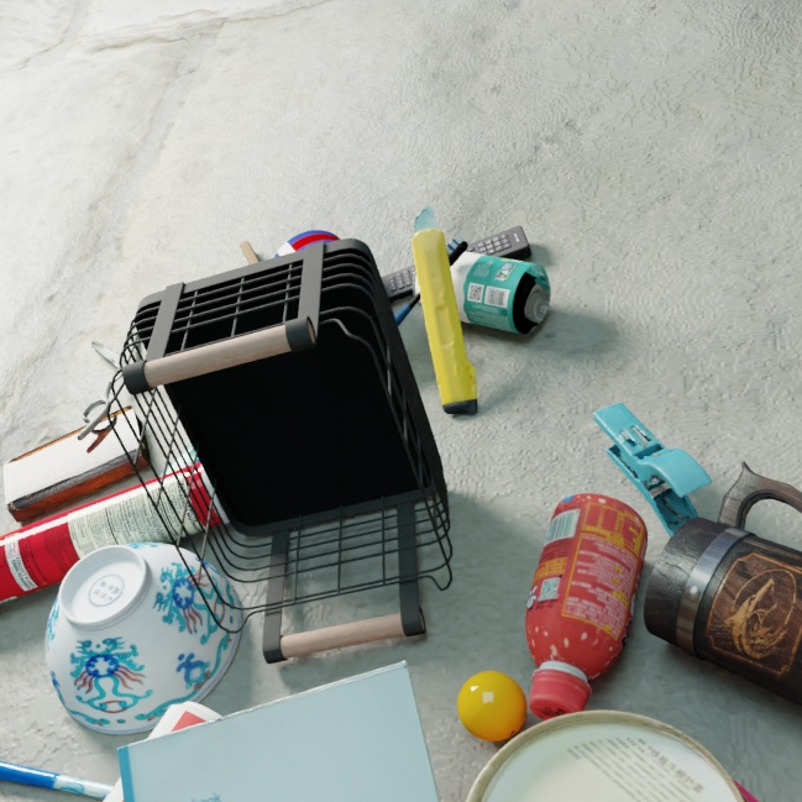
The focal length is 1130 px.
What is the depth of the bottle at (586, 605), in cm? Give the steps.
Endpoints: (601, 494), (551, 718)
Real size ≈ 13.6 cm
Size in pixels = √((601 − 551)² + (718 − 494)²) = 230 px
Depth = focal length × real size / size in pixels = 1130 × 13.6 / 230 = 66.8 cm
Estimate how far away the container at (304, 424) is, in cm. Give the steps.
Endpoints: (234, 268), (357, 647)
Real size ≈ 25.3 cm
Size in pixels = √((357 − 234)² + (647 − 268)²) = 398 px
Depth = focal length × real size / size in pixels = 1130 × 25.3 / 398 = 71.8 cm
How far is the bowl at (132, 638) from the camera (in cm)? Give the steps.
Endpoints: (45, 637), (240, 637)
Real size ≈ 13.4 cm
Size in pixels = 240 − 45 = 195 px
Depth = focal length × real size / size in pixels = 1130 × 13.4 / 195 = 77.7 cm
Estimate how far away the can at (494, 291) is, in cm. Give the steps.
Endpoints: (454, 291), (550, 291)
Real size ≈ 7.6 cm
Size in pixels = 550 − 454 = 96 px
Depth = focal length × real size / size in pixels = 1130 × 7.6 / 96 = 89.5 cm
